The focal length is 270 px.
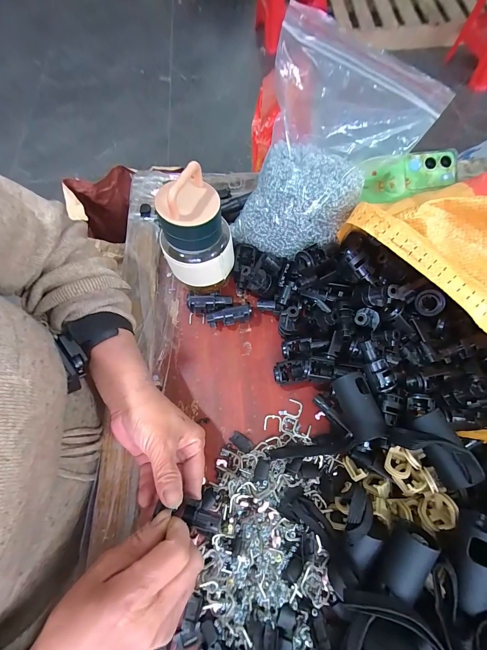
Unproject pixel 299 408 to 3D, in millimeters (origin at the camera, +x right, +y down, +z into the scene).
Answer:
(63, 95, 291)

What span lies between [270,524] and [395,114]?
41.3cm

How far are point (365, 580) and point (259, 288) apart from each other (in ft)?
0.948

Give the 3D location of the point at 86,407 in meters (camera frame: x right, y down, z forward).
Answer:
(-0.154, 0.085, 0.279)

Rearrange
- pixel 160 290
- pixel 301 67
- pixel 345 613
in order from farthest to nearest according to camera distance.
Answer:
pixel 160 290 > pixel 301 67 > pixel 345 613

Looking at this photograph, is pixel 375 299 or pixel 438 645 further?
pixel 375 299

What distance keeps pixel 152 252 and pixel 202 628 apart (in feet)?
1.307

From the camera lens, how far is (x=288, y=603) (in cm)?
21.1

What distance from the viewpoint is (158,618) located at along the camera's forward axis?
0.520 ft

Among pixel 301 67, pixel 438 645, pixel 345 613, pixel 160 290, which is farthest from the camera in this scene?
pixel 160 290

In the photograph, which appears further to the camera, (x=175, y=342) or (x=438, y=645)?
(x=175, y=342)

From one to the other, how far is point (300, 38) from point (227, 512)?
1.418 feet

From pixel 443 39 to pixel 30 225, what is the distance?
2.385 m

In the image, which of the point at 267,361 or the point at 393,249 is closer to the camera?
the point at 393,249

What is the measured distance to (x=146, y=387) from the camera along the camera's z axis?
10.08 inches

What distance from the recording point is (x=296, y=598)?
214 mm

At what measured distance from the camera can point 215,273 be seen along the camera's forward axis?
12.66 inches

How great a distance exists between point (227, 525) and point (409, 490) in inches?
6.53

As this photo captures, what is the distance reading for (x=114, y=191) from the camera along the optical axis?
2.403 ft

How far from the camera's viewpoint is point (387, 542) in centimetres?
19.0

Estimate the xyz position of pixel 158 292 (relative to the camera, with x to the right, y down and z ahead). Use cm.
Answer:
(-10.6, -3.7, 36.5)

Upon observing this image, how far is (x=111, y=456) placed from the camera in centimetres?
27.2

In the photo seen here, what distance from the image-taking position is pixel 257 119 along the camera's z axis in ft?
1.929
